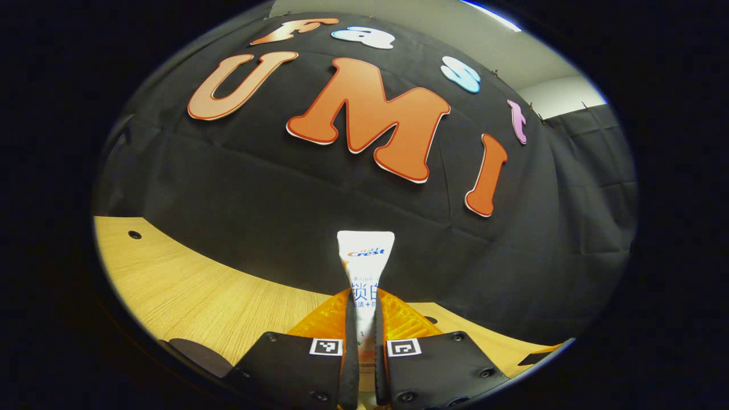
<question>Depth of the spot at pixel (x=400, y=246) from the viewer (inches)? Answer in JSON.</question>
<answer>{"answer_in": 19.5}</answer>
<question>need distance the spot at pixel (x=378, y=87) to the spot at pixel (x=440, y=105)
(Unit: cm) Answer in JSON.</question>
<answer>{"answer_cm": 21.5}</answer>
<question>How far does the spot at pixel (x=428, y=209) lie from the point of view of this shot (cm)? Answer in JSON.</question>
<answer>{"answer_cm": 49.3}</answer>
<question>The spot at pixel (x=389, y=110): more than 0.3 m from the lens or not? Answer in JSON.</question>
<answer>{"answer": true}</answer>
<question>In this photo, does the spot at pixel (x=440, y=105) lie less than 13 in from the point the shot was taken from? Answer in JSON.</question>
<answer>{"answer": false}</answer>
